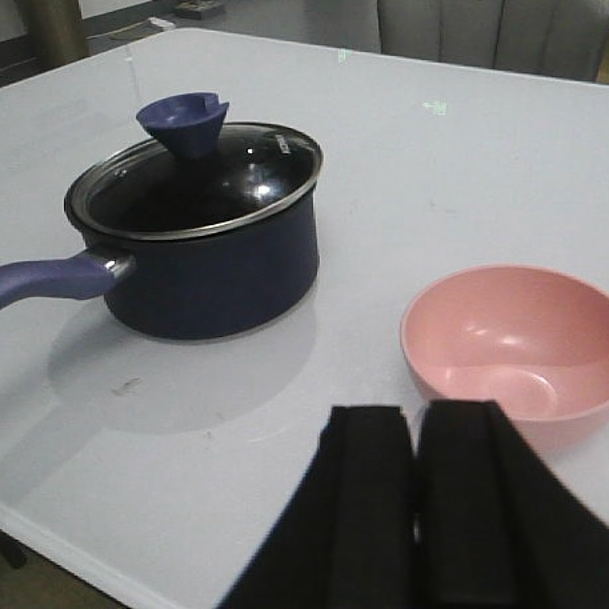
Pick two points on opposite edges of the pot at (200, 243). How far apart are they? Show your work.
True size ~ 13.9 cm
Edges: (145, 334), (153, 128)
Size in pixels = sqrt((153 - 145)**2 + (334 - 128)**2) = 206 px
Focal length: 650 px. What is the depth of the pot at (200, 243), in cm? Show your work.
Depth = focal length * true size / size in pixels = 650 * 13.9 / 206 = 43.9 cm
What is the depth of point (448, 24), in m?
1.35
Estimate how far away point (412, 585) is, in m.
0.07
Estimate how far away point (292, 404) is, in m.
0.41
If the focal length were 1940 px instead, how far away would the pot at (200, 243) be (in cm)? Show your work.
Depth = focal length * true size / size in pixels = 1940 * 13.9 / 206 = 130.9 cm
